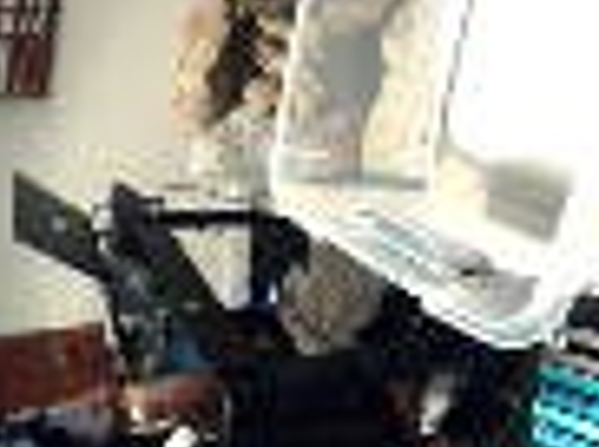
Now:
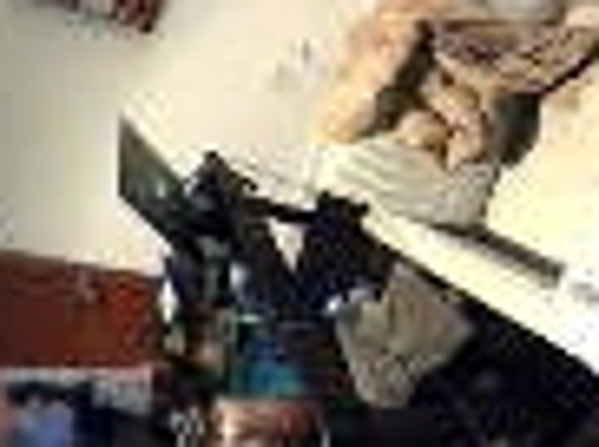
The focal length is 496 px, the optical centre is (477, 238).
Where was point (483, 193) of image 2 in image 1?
[353, 138]
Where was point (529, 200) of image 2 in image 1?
[391, 129]
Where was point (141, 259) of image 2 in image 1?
[102, 311]
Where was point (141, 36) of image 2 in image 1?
[38, 102]
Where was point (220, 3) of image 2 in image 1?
[103, 49]
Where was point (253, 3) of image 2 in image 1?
[134, 38]
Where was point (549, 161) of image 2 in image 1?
[399, 88]
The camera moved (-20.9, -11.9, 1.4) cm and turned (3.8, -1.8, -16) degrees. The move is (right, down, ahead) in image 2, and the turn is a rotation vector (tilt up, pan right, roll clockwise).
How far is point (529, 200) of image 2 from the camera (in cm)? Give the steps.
In image 1: (391, 129)
Lens distortion: small
Corrected for the turn = (391, 129) rotated by (-3.8, 1.8, 16) degrees = (436, 146)
Disparity in x = 436 - 529 = -93 px
Pixels from centre = 436 - 477 = -41 px
Depth = (focal length * move right - pixels from centre * move ahead) / disparity = (496 * (-20.9) - (-41) * 1.4) / (-93) = (-10366.4 - (-57.4)) / (-93) = -10309 / (-93) = 110.8 cm
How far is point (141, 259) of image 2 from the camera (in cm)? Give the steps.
In image 1: (102, 311)
Lens distortion: too large to triangulate
Estimated depth ~ 208.6 cm
